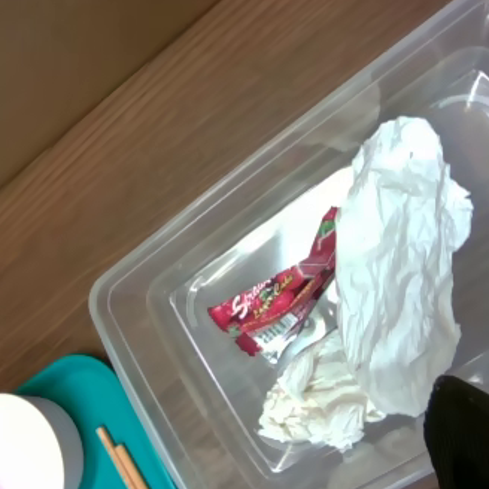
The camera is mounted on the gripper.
Does the end effector need a leftward or rightward shift to align with the red shiny snack wrapper at [284, 297]?
right
Which direction, left or right, aligns the end effector with the teal tray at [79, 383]?
left
Along the gripper's pointing direction, how far is the fingertip plane from the red shiny snack wrapper at [284, 297], in centimetres?
20.7
how far in front of the tool tip is the teal tray, along the approach
In centimetres, please.
25.7
